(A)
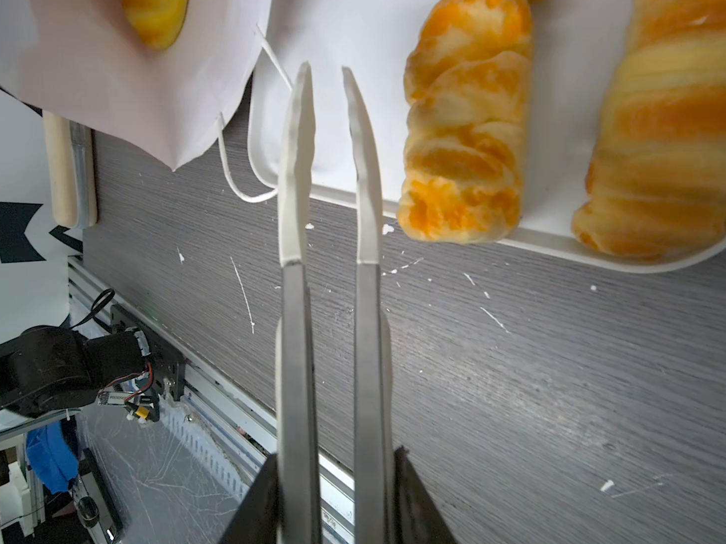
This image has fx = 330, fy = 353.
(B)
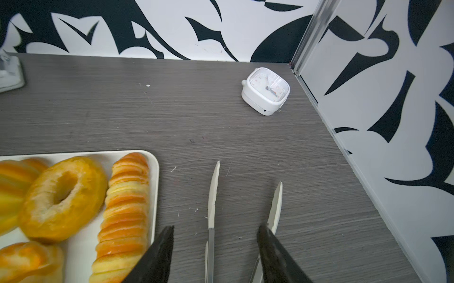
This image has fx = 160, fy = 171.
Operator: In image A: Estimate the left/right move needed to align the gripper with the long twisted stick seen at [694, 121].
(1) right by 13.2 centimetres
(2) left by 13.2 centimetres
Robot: (1)
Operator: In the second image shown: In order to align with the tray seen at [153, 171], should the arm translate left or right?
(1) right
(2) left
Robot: (2)
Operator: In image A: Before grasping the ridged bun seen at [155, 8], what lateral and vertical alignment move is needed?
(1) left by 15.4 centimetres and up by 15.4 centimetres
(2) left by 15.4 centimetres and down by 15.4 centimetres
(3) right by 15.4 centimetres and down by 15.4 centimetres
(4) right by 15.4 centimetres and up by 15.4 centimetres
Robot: (1)
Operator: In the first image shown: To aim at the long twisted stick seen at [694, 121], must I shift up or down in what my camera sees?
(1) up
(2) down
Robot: (1)
